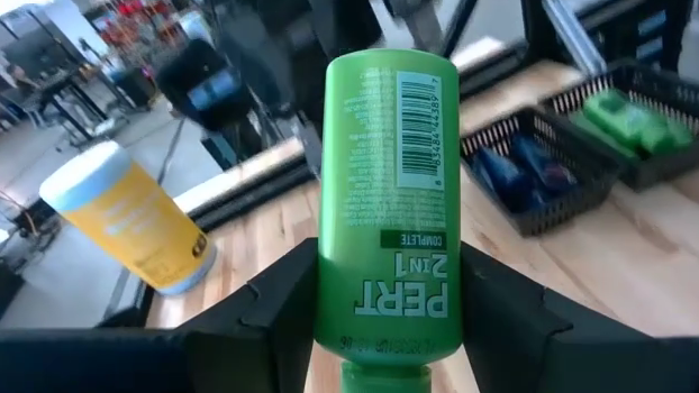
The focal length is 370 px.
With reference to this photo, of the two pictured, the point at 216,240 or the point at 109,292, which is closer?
the point at 216,240

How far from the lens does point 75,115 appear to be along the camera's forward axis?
189.40 inches

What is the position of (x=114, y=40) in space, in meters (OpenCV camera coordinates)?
(-2.955, -1.954, 4.553)

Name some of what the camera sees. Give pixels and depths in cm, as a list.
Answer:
- green bottle (388, 208): 8.4 cm

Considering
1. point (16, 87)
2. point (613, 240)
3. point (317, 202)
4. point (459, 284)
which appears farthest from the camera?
point (16, 87)

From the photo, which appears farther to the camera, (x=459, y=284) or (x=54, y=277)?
(x=54, y=277)

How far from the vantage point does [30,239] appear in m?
3.373

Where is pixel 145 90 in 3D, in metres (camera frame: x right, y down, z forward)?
(-2.781, -1.448, 4.951)

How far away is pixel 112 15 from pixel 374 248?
5681mm

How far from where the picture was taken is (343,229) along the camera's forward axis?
0.086 meters

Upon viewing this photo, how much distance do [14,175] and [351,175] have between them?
5.656 m

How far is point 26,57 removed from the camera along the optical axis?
4291 mm

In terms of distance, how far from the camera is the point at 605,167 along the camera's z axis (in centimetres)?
33.6

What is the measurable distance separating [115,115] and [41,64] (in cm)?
94.1

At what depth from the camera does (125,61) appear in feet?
15.410

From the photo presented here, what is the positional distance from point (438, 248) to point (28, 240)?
175.92 inches

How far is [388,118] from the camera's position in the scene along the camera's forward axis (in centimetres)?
8.8

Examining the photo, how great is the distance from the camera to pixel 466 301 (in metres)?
0.088
